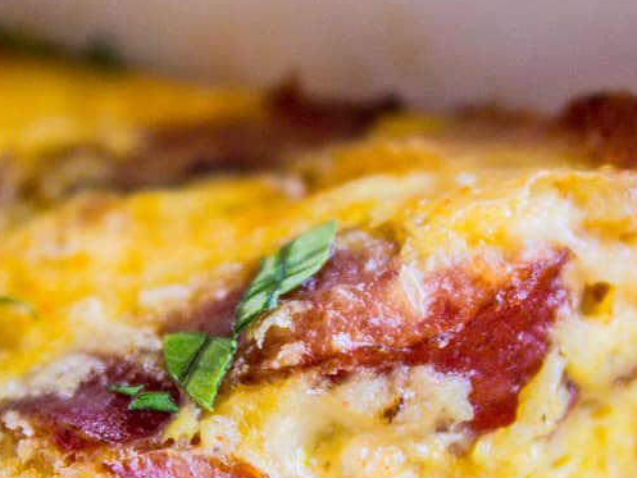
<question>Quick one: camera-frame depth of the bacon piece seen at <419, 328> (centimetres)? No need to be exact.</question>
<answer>roughly 18 centimetres</answer>
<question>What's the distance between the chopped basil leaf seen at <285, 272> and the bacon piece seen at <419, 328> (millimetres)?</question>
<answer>roughly 17 millimetres</answer>
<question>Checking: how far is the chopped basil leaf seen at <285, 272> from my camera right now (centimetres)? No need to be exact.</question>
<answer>roughly 19 centimetres</answer>
